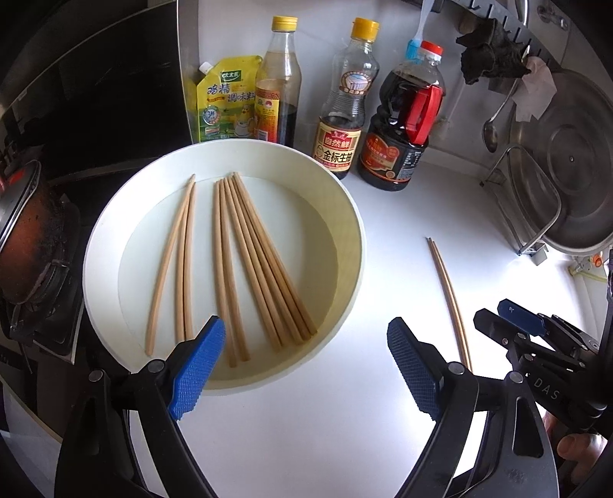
Work out how far point (329, 358) is from the camera's viewpoint. No need to be exact. -> ~23 centimetres
Depth reading at point (451, 293)? No need to be exact. -> ~28 centimetres
Between point (410, 199) and point (396, 384), which is nearer the lens? -> Point (396, 384)
